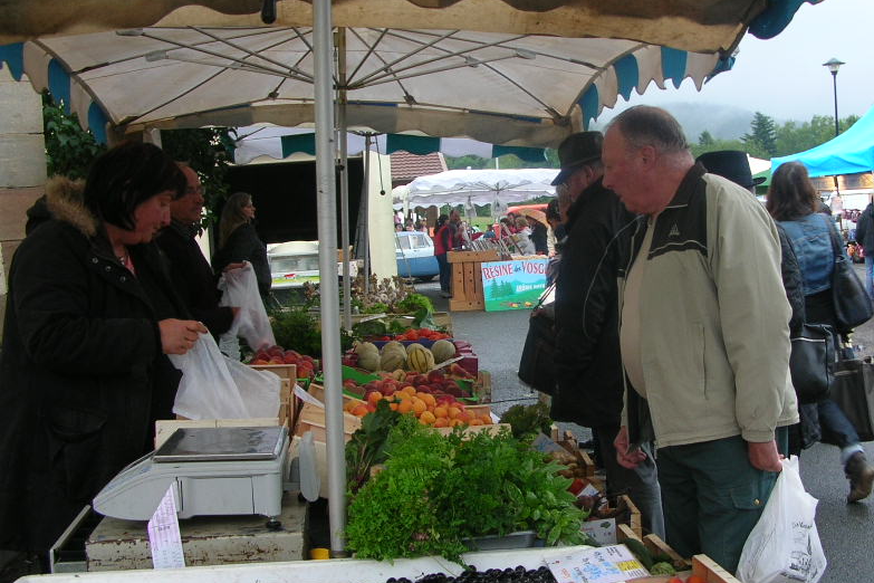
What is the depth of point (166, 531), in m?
2.562
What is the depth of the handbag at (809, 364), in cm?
520.0
